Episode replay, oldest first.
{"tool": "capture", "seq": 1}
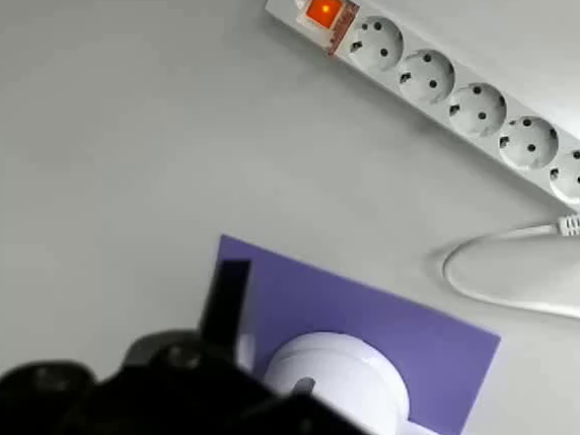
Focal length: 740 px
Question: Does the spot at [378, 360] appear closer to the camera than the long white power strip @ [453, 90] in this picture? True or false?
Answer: False.

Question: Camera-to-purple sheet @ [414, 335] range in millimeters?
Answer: About 648 mm.

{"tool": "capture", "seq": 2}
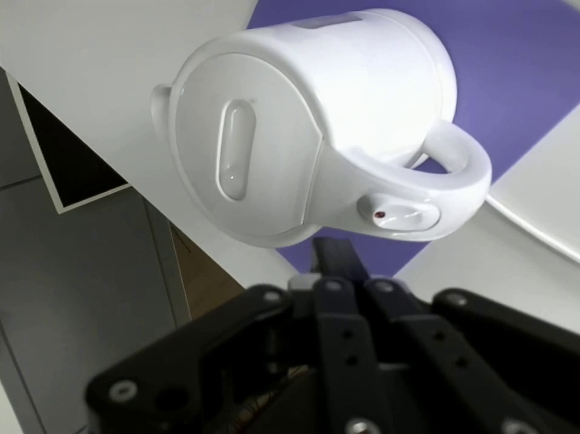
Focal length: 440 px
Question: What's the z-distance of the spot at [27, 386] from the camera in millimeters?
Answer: About 1355 mm.

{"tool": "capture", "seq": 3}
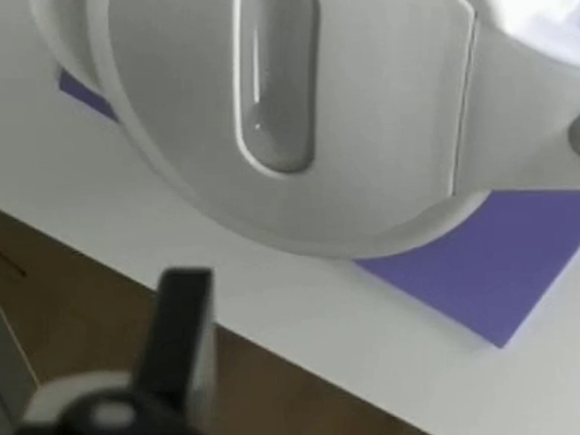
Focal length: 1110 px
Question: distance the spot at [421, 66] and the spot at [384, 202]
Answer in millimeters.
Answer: About 42 mm.

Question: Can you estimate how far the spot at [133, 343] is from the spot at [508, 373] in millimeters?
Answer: About 1410 mm.

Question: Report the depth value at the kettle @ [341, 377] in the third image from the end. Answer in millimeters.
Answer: About 623 mm.

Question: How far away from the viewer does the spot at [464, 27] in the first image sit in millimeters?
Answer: About 534 mm.

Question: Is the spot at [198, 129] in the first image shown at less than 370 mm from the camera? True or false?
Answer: False.

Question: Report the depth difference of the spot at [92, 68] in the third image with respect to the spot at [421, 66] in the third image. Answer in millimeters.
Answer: About 47 mm.

